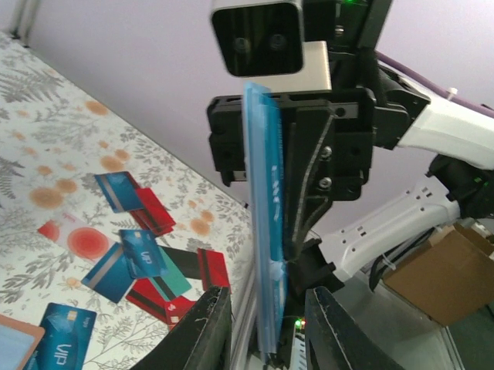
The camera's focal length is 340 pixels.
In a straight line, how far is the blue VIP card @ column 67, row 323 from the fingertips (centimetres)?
The blue VIP card @ column 67, row 323 is 37.4 centimeters away.
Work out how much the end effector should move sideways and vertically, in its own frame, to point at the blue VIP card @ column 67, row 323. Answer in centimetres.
It's 22.4 centimeters to the left and 22.7 centimeters down in the gripper's frame.
